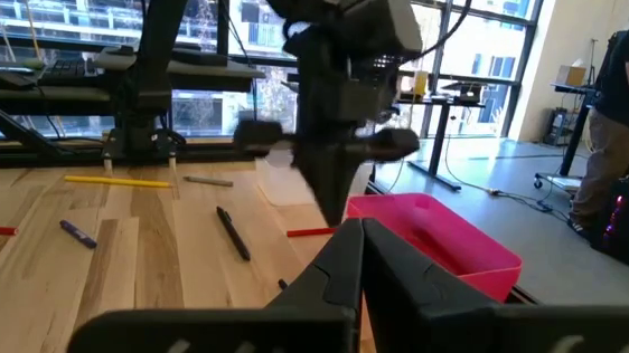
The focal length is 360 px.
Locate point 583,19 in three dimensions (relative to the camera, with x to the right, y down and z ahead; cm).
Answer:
(325.6, -190.4, 416.7)

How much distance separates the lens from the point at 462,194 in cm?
300.3

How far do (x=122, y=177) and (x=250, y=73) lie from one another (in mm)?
587

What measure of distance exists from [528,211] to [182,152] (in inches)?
112.92

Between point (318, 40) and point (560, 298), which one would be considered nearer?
point (318, 40)

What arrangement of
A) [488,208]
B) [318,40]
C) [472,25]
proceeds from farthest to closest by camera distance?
1. [472,25]
2. [488,208]
3. [318,40]

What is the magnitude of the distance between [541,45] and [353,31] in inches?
192.02

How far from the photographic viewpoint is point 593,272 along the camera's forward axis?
6.703 feet

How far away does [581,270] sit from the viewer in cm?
204.4

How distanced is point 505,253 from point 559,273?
2065 mm

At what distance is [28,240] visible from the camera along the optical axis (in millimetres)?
425

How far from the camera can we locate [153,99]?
0.65 meters

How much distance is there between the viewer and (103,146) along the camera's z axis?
0.69 m

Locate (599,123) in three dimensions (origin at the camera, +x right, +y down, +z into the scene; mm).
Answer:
(1797, -335, 2181)

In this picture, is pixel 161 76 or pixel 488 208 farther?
pixel 488 208

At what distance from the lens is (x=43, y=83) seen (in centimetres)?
95.3

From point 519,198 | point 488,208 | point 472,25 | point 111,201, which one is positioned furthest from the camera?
point 472,25

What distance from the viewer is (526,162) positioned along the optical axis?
413.0cm

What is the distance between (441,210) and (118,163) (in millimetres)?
565

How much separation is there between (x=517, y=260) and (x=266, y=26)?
3.30 meters

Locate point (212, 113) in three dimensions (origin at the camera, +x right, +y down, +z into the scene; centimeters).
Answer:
(-92.5, -57.6, 332.5)

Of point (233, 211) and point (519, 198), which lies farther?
point (519, 198)

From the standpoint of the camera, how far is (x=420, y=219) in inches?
19.49
